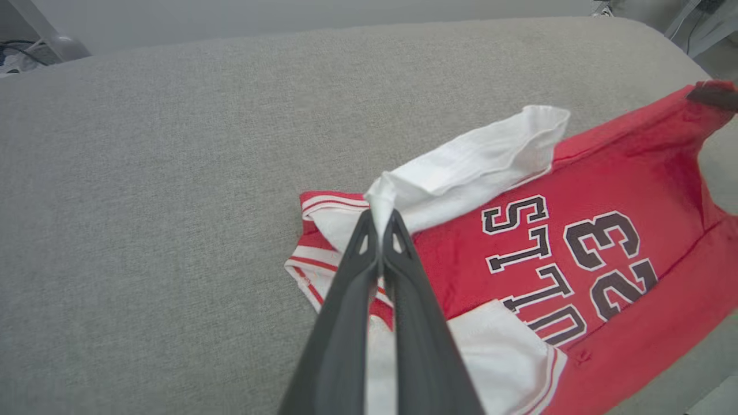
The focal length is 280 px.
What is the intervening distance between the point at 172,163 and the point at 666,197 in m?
0.474

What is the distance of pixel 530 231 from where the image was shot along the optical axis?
0.774ft

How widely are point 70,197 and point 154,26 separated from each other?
1.394 ft

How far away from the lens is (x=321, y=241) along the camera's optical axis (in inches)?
8.08

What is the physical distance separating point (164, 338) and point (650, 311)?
0.370 m

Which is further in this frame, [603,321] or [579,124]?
[579,124]

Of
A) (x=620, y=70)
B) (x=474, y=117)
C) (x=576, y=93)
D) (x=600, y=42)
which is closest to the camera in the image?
(x=474, y=117)

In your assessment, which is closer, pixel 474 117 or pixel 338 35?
pixel 474 117

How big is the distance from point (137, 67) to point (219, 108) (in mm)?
112

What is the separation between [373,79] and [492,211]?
0.180 meters

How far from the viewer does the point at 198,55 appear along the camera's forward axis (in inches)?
11.56

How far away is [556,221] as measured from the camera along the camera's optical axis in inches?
9.65

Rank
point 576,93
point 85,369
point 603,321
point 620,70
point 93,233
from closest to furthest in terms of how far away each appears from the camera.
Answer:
point 85,369 < point 93,233 < point 603,321 < point 576,93 < point 620,70

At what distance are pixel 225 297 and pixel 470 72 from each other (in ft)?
1.083

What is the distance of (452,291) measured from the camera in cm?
20.7

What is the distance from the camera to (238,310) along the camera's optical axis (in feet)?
0.612

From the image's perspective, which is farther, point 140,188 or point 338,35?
point 338,35

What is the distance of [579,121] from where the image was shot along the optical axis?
308 millimetres

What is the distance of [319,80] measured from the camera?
288 millimetres

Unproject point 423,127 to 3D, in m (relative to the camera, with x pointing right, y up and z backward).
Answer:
(0.054, 0.069, -0.273)

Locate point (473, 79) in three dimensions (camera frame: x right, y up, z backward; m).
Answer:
(0.119, 0.134, -0.316)

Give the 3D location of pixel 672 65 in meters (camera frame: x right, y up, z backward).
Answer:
(0.491, 0.213, -0.423)

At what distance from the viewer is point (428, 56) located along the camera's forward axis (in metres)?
0.330
